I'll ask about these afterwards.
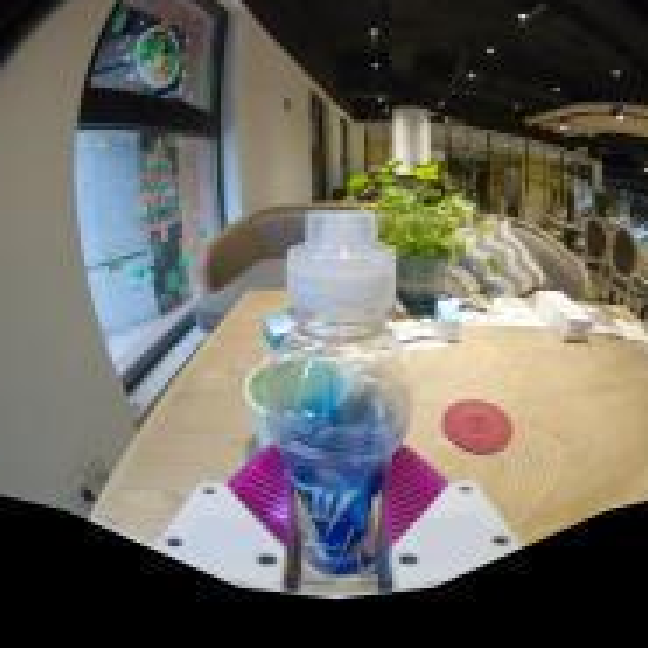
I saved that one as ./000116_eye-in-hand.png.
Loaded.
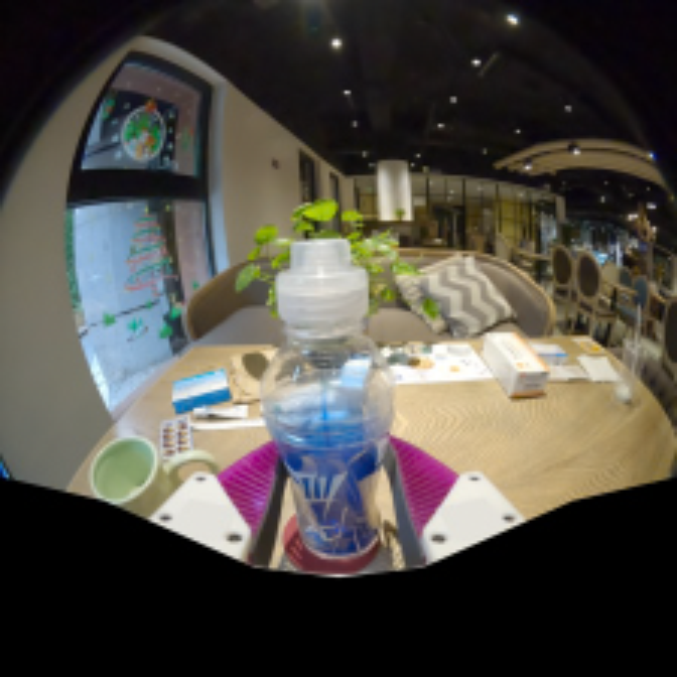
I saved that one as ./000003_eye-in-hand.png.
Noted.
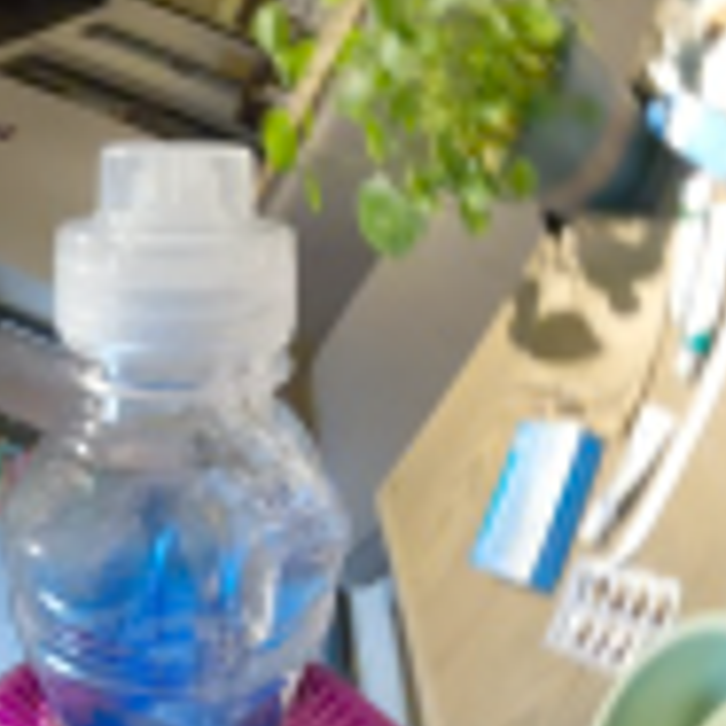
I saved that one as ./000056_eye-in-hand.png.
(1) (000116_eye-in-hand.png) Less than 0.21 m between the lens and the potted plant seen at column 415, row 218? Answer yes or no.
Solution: no
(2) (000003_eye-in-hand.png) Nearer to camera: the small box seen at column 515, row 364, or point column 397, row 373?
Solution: small box seen at column 515, row 364
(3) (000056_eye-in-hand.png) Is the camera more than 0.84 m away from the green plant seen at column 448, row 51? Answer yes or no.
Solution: no
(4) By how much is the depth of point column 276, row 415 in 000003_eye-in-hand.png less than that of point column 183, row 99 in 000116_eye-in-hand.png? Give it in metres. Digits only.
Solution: 0.996
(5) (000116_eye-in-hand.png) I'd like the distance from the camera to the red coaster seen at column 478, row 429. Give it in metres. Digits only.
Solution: 0.307
